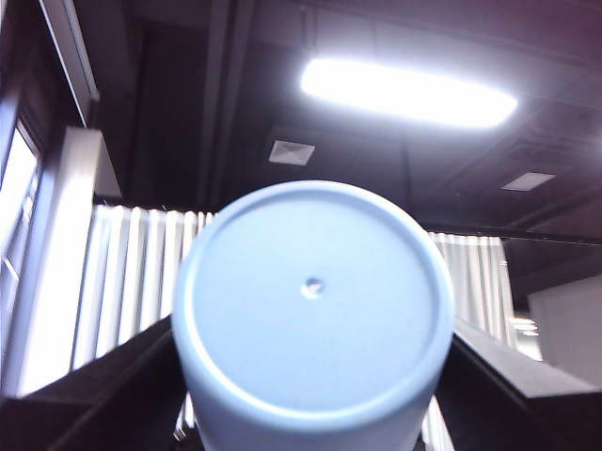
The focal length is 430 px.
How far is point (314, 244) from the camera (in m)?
0.100
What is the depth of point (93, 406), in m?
0.080
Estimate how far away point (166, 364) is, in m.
0.106
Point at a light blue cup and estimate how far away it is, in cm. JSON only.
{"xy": [311, 302], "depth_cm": 9.1}
